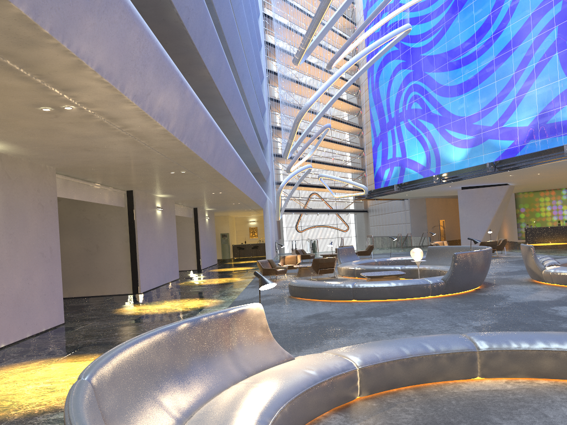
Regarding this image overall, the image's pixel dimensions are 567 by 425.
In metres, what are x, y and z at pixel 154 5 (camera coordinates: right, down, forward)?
(-2.77, -4.80, 10.53)

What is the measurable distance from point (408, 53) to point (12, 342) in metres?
33.5

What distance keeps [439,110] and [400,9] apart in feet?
32.9

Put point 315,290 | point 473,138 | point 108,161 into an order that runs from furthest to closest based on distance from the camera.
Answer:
point 473,138
point 315,290
point 108,161

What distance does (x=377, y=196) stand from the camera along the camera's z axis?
39817 millimetres

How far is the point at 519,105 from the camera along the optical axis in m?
25.5

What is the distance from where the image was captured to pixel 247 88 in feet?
78.0

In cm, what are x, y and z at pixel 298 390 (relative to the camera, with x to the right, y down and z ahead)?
(13, 133, 405)

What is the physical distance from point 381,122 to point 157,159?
32119 millimetres

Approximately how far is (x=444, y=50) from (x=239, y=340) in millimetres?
31468

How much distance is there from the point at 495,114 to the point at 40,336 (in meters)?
25.7

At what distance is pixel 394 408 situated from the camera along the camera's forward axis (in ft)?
14.7

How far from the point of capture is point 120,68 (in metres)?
5.56

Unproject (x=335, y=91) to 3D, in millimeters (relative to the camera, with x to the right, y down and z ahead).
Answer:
(5937, -15693, 55683)

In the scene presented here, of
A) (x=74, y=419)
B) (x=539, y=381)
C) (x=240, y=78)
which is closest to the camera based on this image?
(x=74, y=419)

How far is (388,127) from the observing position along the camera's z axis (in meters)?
39.0

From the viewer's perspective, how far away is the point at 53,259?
1048cm

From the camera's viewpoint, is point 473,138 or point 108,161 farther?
point 473,138

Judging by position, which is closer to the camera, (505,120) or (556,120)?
(556,120)

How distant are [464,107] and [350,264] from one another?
17.4 meters

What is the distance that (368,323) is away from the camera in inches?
339

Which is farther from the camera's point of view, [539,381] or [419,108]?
[419,108]

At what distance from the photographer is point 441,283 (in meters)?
11.1
